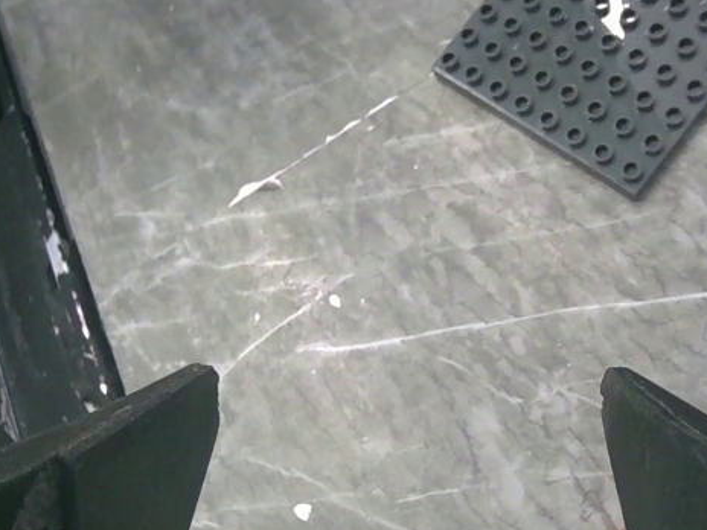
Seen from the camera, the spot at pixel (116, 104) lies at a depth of 18 in.
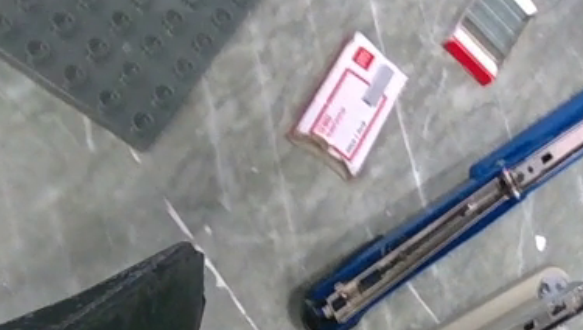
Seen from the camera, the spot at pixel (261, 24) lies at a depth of 14 in.
